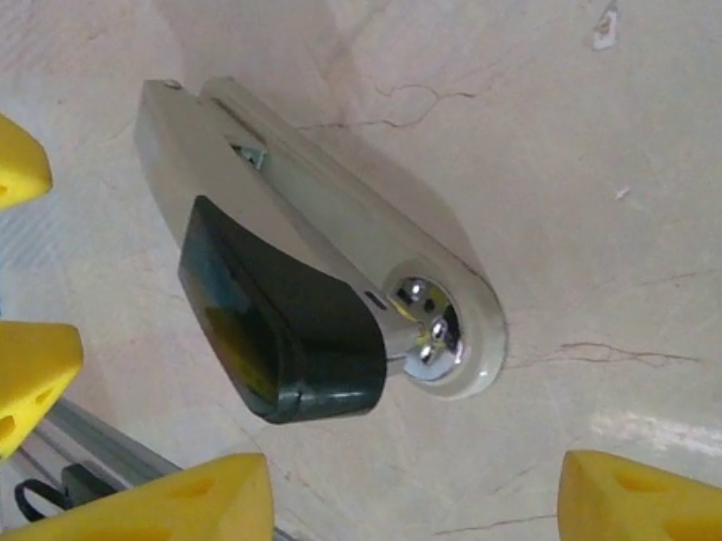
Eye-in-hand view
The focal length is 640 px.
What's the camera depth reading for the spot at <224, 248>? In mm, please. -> 152 mm
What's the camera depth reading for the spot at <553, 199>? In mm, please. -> 146 mm
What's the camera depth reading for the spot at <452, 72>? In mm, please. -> 163 mm
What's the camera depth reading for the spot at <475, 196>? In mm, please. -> 163 mm
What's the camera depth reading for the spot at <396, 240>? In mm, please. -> 186 mm
